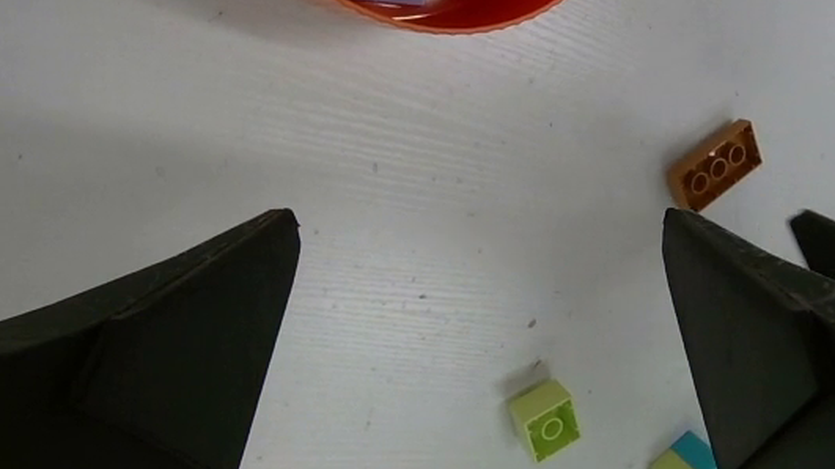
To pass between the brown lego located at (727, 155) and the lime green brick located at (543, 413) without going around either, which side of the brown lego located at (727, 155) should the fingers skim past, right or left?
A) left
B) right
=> A) left
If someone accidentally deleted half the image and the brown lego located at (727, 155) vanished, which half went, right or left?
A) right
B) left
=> A) right
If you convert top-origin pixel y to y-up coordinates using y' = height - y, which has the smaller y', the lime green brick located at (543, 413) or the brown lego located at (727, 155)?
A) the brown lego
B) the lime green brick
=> B) the lime green brick
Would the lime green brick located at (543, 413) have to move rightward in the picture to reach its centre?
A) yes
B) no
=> B) no
